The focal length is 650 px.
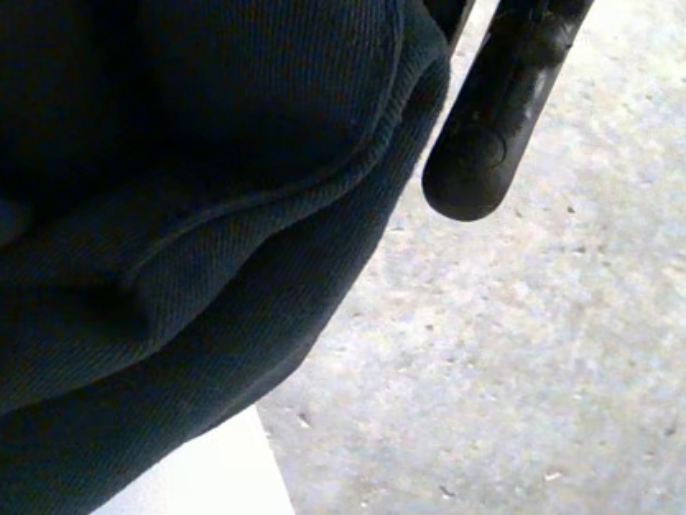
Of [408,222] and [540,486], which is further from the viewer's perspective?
[540,486]

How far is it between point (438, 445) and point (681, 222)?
0.982 feet

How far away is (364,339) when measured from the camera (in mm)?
557

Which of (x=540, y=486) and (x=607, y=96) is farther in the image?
(x=540, y=486)

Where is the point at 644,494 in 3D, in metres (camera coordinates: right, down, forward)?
(0.303, 0.239, 0.719)

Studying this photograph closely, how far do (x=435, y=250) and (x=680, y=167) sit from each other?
9.46 inches

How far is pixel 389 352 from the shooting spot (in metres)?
0.57

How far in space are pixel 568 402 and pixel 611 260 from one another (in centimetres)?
14.0

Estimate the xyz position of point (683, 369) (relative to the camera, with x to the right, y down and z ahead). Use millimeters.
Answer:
(328, 107, 682)

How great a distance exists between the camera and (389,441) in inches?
23.53

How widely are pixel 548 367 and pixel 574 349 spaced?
0.098ft

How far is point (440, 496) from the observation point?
0.64 meters

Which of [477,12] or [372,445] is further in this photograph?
[372,445]

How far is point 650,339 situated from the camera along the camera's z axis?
65.7 cm

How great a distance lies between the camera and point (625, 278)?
62.5 cm

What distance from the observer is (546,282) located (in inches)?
23.54

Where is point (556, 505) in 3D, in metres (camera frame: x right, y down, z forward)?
(0.207, 0.242, 0.686)

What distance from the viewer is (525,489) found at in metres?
0.67

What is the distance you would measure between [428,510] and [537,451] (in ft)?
0.39

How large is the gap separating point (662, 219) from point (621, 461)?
24.8cm

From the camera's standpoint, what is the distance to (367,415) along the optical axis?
0.58 m
